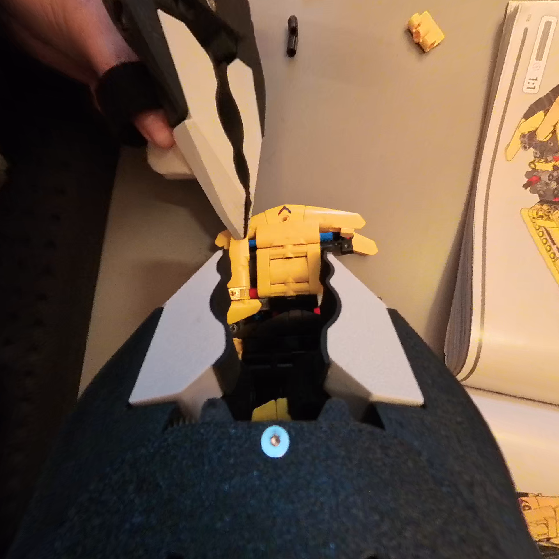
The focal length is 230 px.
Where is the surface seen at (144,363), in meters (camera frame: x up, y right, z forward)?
(-0.025, -0.040, 0.070)

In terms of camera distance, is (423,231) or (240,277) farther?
(423,231)

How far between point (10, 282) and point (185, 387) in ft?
0.77

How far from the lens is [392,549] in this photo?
37 mm

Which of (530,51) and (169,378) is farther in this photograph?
(530,51)

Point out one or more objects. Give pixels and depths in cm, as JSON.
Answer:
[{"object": "beige table", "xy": [363, 151], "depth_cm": 17.7}, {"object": "open instruction booklet", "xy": [514, 211], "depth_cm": 15.9}, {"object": "black pin", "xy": [292, 36], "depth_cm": 17.4}]

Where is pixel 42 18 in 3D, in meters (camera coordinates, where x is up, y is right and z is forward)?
(0.131, -0.120, 0.118)

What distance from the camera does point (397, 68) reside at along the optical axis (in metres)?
0.17

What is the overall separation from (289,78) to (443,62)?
0.366ft

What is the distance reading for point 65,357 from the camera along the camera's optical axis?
19.8cm

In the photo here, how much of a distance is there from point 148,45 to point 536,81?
23.7 cm

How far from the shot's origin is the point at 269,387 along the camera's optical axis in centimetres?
14.3

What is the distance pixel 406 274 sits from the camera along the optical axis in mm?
175

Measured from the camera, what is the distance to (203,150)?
0.12 metres

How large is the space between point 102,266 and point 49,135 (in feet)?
0.35

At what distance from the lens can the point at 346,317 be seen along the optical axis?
8.6 centimetres

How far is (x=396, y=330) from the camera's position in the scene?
8.1 cm

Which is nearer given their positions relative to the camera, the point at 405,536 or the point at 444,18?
the point at 405,536
